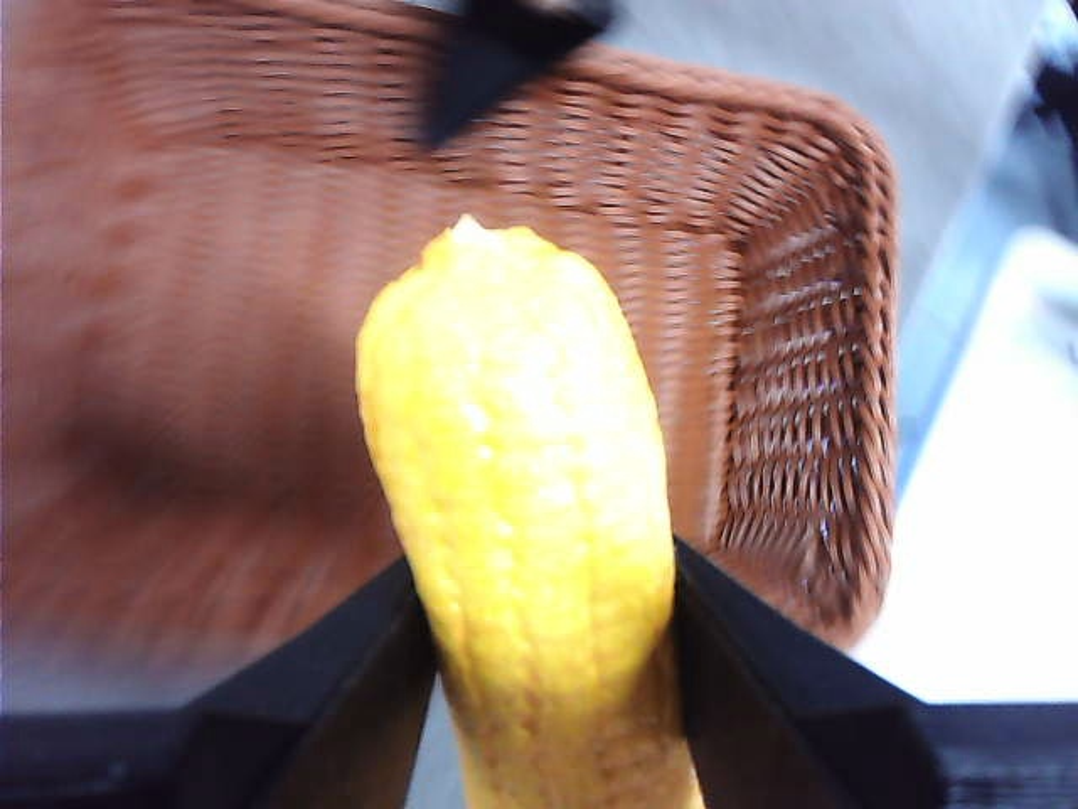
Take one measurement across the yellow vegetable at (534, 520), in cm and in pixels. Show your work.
Actual span ≈ 3.6 cm
Edges: (405, 545), (666, 496)
Apparent span = √((666 − 405)² + (545 − 496)²) = 266 px
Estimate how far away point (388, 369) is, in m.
0.09
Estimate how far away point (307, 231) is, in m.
0.28
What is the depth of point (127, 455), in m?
0.26
